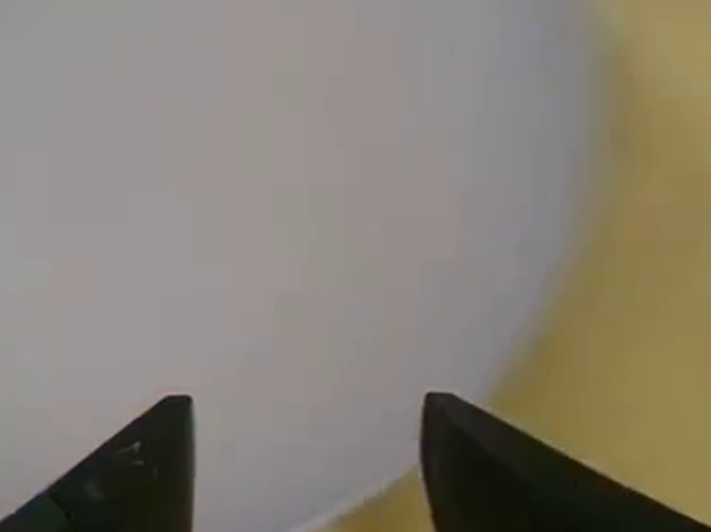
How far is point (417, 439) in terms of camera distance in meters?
0.21

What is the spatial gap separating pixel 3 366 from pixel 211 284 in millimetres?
73

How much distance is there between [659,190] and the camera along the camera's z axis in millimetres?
227

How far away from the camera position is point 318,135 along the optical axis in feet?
0.77

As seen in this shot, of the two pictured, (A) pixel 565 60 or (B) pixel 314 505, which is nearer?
(B) pixel 314 505

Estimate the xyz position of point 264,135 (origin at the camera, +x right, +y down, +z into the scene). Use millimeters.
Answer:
(-30, -41, 235)

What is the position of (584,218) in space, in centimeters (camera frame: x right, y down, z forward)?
(6.4, -1.3, 22.6)

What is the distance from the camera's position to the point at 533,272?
0.731ft

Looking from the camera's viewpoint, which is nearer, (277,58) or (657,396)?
(657,396)

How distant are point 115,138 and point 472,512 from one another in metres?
0.19

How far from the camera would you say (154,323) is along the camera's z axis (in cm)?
22.4

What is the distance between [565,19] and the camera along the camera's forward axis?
23.9 centimetres

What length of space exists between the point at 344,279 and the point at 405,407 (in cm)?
4.2

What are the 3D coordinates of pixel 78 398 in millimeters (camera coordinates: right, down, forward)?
(-87, 41, 220)

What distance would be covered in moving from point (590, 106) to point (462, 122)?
3.7 centimetres

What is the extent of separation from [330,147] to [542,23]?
0.241 feet

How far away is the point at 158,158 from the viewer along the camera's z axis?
0.773 feet

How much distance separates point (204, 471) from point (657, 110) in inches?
6.64

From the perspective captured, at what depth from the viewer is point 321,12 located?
0.799 feet

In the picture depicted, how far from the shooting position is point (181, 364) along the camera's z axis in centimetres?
22.1
